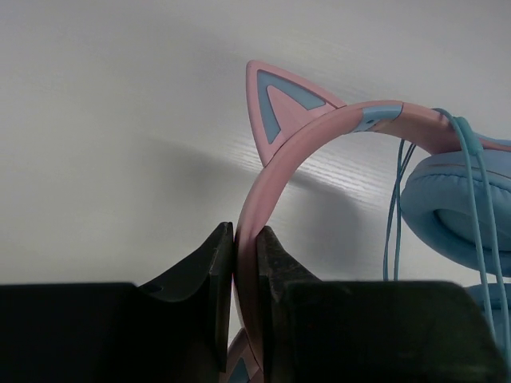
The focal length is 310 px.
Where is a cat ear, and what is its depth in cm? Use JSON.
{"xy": [284, 101], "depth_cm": 15.0}
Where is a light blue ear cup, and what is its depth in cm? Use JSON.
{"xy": [435, 197], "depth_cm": 16.1}
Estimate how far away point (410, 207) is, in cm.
17.7
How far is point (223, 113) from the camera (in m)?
0.257
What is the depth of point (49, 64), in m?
0.233
